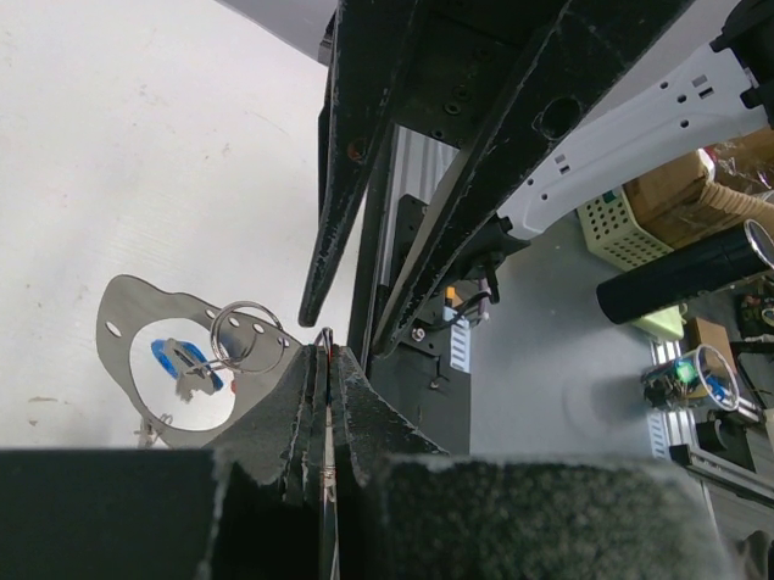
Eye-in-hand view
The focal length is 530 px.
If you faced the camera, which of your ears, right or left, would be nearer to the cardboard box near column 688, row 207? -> left
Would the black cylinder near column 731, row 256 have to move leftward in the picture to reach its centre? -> yes
